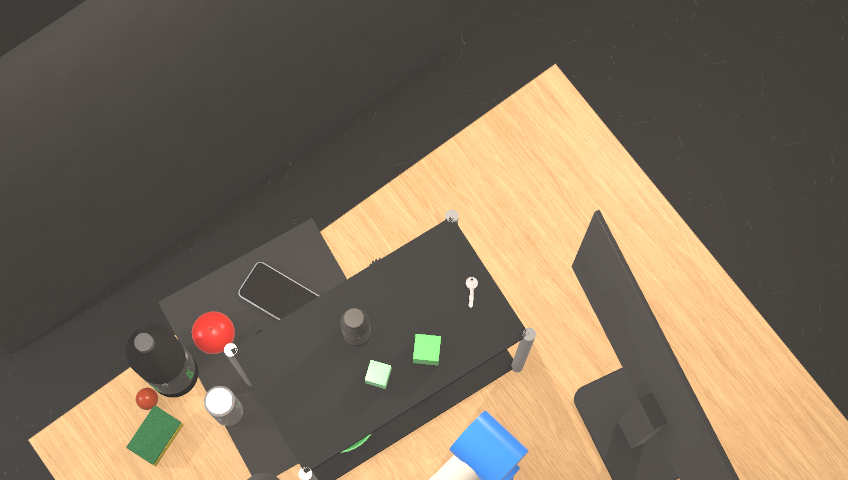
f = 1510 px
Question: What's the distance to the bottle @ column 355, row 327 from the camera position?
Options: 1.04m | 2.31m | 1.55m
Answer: 2.31m

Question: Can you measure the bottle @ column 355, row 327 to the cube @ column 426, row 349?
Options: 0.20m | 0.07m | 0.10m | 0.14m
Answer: 0.14m

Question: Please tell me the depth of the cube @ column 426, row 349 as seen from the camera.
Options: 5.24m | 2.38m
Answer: 2.38m

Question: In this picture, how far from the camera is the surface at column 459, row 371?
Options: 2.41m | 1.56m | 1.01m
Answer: 2.41m

